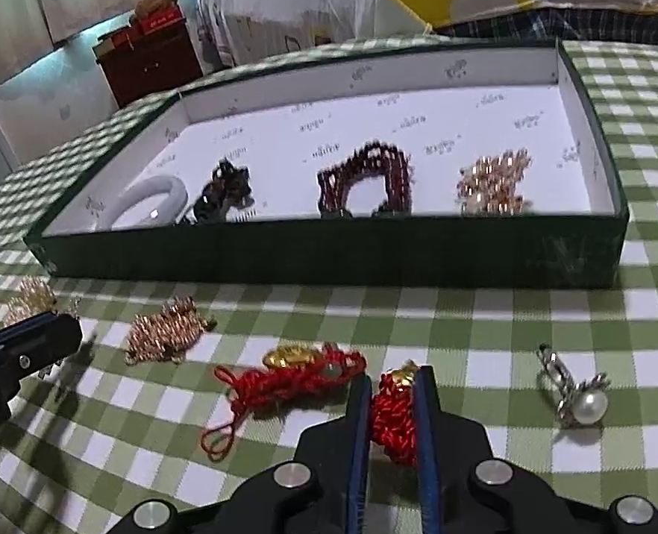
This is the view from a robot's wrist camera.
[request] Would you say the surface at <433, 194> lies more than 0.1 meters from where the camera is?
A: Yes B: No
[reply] A: Yes
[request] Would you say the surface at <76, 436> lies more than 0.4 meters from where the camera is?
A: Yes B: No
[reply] B: No
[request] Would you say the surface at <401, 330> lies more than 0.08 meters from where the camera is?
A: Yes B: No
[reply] A: Yes
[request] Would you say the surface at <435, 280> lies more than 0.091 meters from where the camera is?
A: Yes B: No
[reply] A: Yes
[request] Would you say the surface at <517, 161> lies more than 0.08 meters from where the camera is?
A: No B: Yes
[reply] B: Yes
